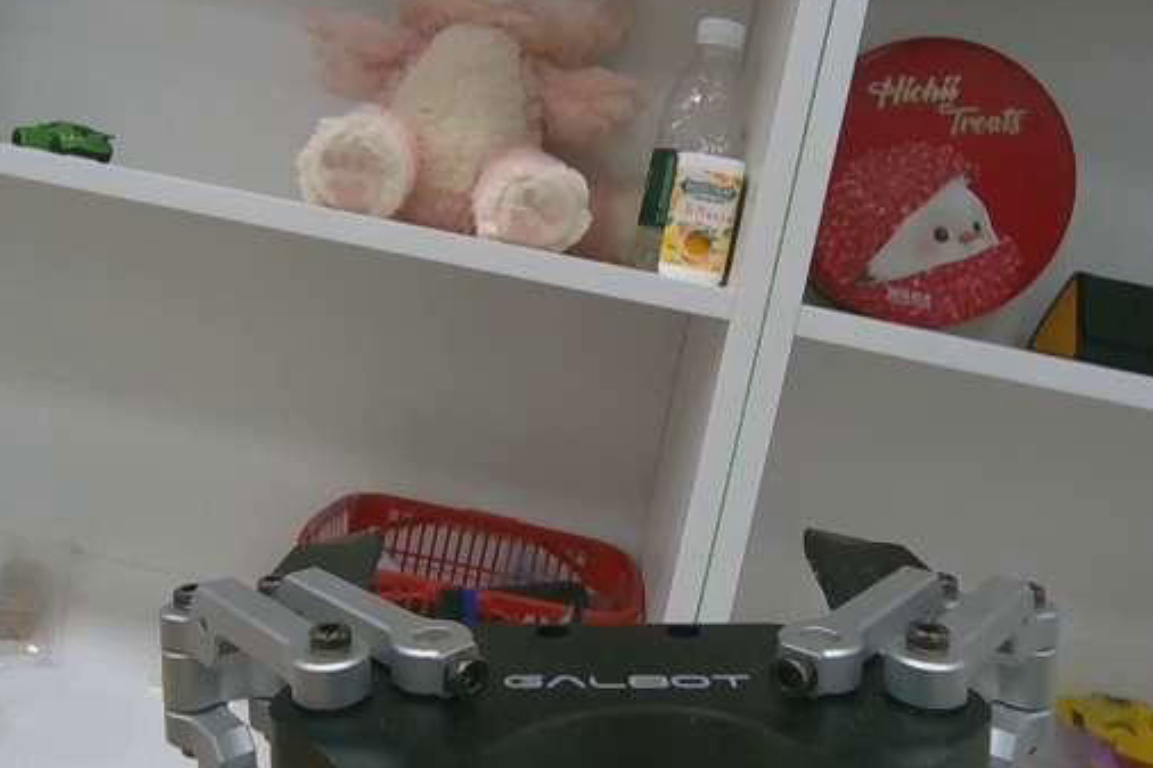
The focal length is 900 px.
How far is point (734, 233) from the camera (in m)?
0.565
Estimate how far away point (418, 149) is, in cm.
60.3
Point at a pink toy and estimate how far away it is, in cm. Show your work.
Location: (484, 78)
Edge pixels: (315, 29), (639, 92)
Apparent size = sqrt((639 - 315)^2 + (92 - 29)^2) = 330 px
Actual size ≈ 24.1 cm
Distance from the camera = focal length * actual size / apparent size = 900 * 24.1 / 330 = 65.7 cm
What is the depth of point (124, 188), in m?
0.530
